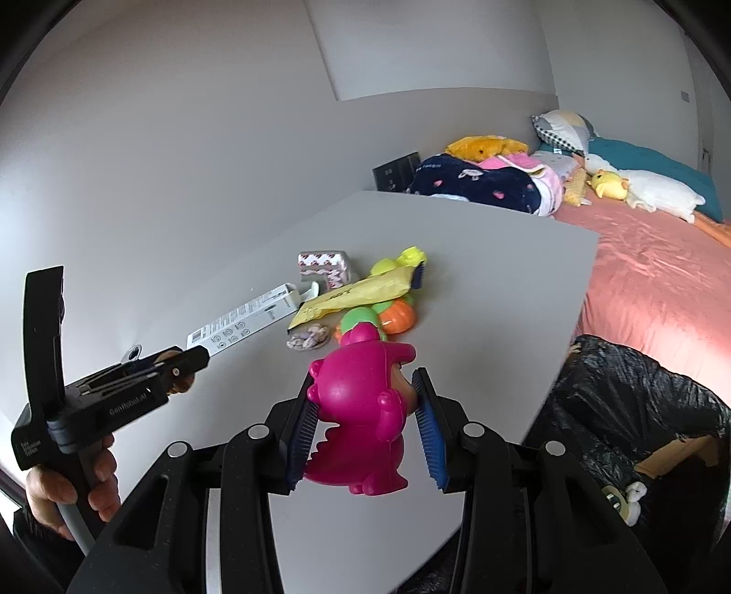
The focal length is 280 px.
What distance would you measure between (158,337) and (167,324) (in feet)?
0.103

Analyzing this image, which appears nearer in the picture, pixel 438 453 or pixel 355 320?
pixel 438 453

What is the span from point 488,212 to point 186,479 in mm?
445

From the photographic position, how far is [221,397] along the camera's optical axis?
0.240 metres

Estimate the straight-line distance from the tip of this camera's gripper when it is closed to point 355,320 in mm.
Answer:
108

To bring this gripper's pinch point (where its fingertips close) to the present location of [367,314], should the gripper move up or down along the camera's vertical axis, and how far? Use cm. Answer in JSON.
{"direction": "up", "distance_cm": 3.2}

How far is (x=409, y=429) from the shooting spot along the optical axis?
18.0 cm

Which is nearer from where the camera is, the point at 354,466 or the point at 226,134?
the point at 354,466

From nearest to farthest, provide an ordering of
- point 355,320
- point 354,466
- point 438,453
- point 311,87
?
point 438,453 < point 354,466 < point 355,320 < point 311,87

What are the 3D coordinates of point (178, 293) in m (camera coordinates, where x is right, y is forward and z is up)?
(-0.331, 0.411, 0.026)

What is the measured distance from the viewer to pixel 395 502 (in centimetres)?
14.3

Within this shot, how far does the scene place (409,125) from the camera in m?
0.622

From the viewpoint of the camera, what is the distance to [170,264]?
385 mm

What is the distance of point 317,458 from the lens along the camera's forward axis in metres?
0.094

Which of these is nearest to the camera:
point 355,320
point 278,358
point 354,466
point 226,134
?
point 354,466

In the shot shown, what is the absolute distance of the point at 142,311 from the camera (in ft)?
1.211

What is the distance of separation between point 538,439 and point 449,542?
25.6 cm

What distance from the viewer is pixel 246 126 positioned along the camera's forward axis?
0.379m

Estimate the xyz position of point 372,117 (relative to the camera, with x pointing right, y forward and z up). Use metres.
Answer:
(0.010, 0.541, 0.440)

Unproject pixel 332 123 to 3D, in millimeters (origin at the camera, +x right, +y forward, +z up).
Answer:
(-73, 487, 383)

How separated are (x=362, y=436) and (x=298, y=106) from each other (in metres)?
0.559

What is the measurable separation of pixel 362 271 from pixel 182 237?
0.316 meters

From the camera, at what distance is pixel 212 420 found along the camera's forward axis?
22.1cm

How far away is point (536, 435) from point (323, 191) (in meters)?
0.574

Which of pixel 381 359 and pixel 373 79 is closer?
pixel 381 359

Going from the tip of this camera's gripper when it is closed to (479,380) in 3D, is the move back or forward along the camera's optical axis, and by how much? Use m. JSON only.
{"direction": "forward", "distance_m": 0.064}

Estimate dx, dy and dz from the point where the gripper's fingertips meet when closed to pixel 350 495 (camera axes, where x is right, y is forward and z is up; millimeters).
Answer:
(-13, 23, -84)
